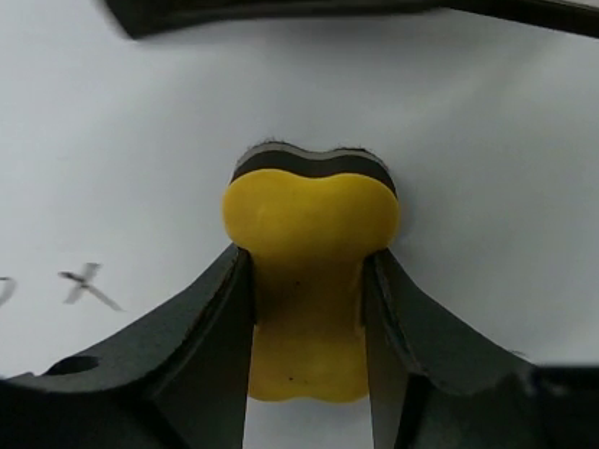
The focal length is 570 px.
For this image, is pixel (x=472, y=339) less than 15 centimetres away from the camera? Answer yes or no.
yes
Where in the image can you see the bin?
No bin in view, so I can't say.
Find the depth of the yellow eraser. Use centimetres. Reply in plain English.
The distance between the lens and the yellow eraser is 12.1 centimetres.
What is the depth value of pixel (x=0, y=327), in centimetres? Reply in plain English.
From where the picture was taken, pixel (x=0, y=327) is about 19.5 centimetres away.
